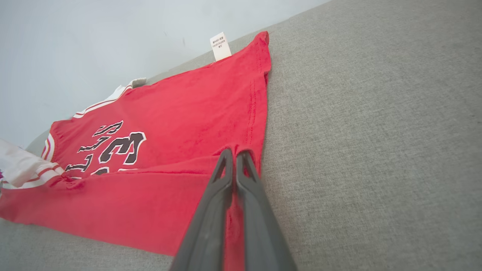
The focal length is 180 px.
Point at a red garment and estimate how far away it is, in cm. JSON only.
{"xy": [183, 117], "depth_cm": 22.5}
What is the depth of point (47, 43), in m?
0.479
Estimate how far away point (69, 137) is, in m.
0.320
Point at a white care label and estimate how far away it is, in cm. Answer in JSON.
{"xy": [221, 50], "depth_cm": 26.2}
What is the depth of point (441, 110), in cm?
12.7
